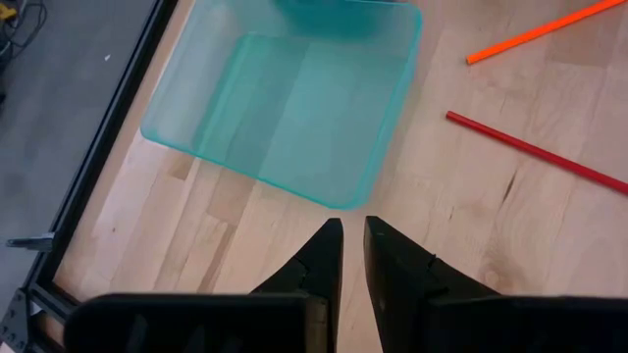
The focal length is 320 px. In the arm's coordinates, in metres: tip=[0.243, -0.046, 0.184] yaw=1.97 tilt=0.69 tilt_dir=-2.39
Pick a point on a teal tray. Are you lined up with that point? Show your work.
Teal tray: at (286, 109)
Going straight down, the gripper lands at: (388, 260)
Offset right in the image: about -0.104 m
Offset up in the image: about 0.169 m
Image right, in the arm's axes = (cos(yaw), sin(yaw)) = (cos(1.97), sin(1.97)) = (-0.389, 0.921)
Image up, in the arm's axes = (-sin(yaw), cos(yaw)) = (-0.921, -0.389)
Move = offset right * image right + offset up * image up = -0.104 * (-0.389, 0.921) + 0.169 * (-0.921, -0.389) = (-0.115, -0.162) m
New position = tip + move = (0.243, -0.046) + (-0.115, -0.162) = (0.128, -0.208) m
Distance to move = sqrt((-0.115)^2 + (-0.162)^2) = 0.199 m
Lined up (within 0.02 m)? 0.199 >= 0.02, so no
